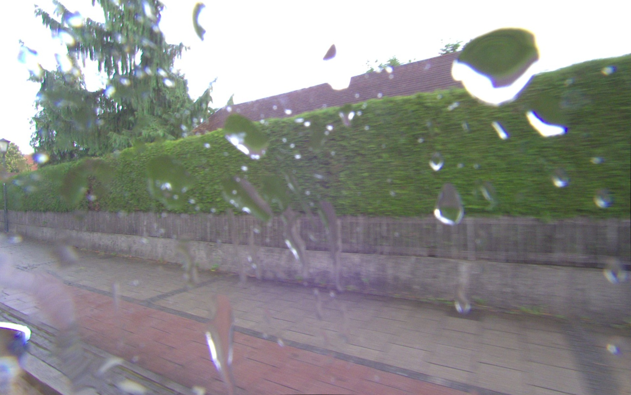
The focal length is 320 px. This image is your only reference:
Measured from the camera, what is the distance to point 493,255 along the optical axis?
3.86 meters

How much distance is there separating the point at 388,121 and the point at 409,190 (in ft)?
3.21

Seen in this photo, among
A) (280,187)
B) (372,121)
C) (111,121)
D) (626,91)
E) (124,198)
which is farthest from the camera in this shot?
(111,121)

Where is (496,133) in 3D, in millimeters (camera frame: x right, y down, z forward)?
(2120, -793, 3799)

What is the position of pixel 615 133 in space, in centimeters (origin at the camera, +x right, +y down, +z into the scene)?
(302, -68, 326)

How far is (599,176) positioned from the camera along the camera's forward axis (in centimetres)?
336

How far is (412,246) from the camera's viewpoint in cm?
432

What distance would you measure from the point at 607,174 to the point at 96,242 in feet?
35.5

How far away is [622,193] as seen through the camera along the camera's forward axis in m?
3.25

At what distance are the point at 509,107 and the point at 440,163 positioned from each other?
0.95 metres

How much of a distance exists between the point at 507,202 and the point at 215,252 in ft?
16.0

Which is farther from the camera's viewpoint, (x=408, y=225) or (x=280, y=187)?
(x=280, y=187)

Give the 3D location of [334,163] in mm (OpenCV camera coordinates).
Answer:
(270, -567, 4804)

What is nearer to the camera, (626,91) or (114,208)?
(626,91)

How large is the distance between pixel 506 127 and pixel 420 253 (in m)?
1.79

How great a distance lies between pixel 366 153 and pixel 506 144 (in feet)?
5.63

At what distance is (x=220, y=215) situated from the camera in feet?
20.2

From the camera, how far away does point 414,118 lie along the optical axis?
4.28m

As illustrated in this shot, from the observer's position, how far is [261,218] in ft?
18.5

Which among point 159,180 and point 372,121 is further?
point 159,180

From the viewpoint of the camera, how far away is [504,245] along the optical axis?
150 inches

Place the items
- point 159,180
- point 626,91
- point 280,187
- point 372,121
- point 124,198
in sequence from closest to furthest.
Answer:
point 626,91
point 372,121
point 280,187
point 159,180
point 124,198

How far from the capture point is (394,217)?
445 centimetres
